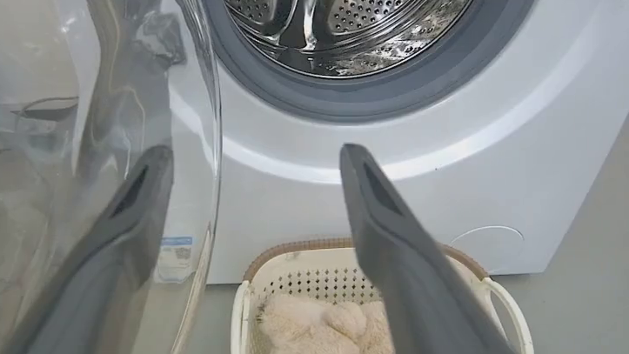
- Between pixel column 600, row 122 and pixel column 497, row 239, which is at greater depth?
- Pixel column 497, row 239
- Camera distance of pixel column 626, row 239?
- 0.806 meters
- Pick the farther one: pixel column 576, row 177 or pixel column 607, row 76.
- Pixel column 576, row 177
